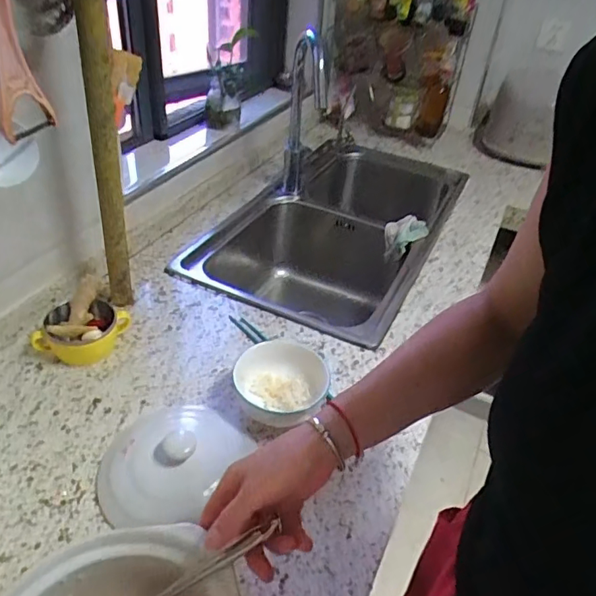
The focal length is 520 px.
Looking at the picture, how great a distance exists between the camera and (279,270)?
48.82 inches

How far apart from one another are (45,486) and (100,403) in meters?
0.125

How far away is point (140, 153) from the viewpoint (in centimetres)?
104.3

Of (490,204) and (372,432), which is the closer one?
(372,432)

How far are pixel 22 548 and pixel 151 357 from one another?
29.0 cm

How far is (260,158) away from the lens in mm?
1291

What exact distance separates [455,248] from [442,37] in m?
0.612

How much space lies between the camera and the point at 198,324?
823 mm

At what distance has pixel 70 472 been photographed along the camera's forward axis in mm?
606

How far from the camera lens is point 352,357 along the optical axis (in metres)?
0.793

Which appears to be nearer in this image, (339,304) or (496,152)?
(339,304)

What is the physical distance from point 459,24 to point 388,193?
45.1 centimetres

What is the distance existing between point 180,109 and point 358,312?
68.4 cm

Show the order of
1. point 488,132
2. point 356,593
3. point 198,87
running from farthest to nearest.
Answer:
point 488,132
point 198,87
point 356,593

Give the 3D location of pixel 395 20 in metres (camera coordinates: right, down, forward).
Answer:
(0.244, -0.695, 1.308)

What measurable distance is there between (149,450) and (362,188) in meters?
0.971

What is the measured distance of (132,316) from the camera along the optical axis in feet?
2.678

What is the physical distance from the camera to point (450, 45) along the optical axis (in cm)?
133.4

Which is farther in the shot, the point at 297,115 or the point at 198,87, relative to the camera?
the point at 198,87

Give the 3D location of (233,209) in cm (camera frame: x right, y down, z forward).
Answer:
(-14.2, -19.3, 114.4)

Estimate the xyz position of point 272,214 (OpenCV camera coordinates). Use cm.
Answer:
(-5.7, -18.7, 116.8)

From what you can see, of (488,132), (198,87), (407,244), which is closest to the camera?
(407,244)

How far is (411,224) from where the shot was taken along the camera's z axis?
1.115 meters
